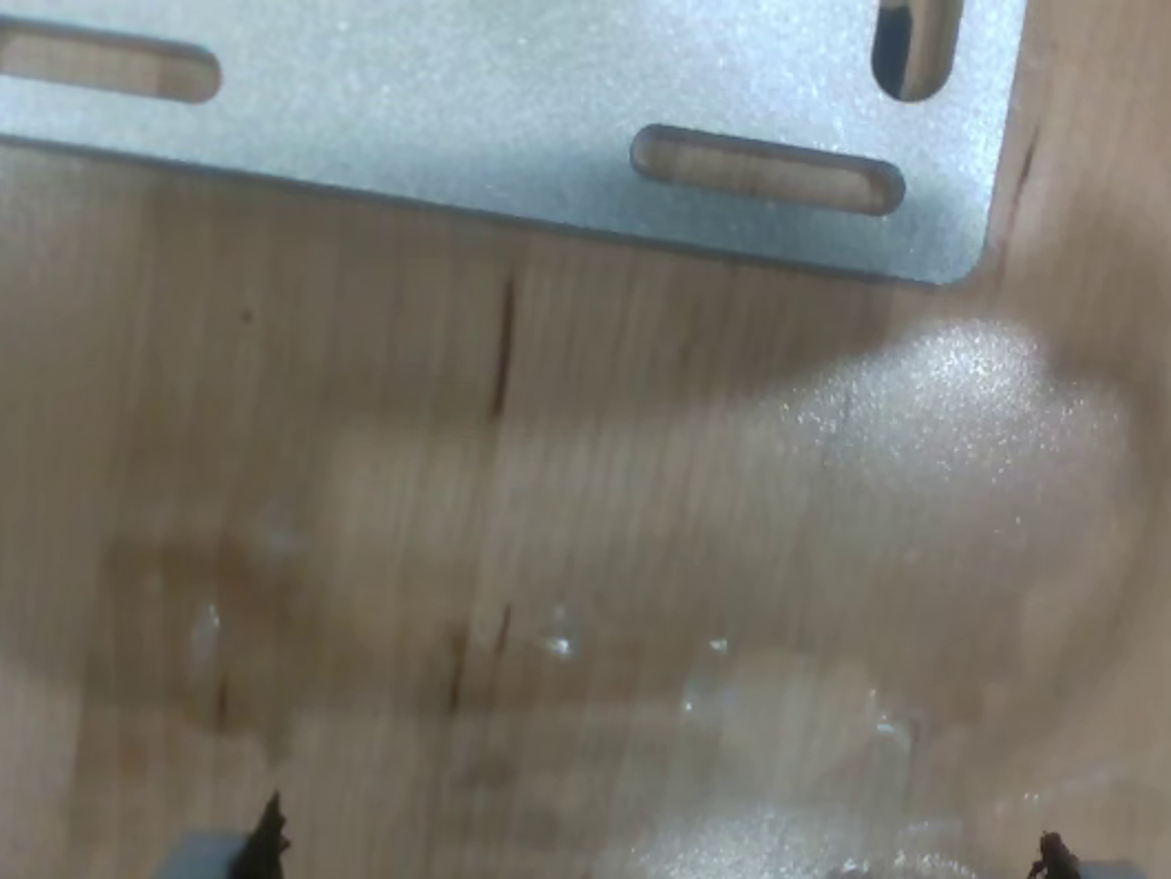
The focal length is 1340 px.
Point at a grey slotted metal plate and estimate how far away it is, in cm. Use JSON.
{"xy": [500, 113], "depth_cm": 15.3}
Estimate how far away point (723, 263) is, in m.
0.16
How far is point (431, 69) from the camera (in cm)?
15.1
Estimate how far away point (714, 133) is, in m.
0.15
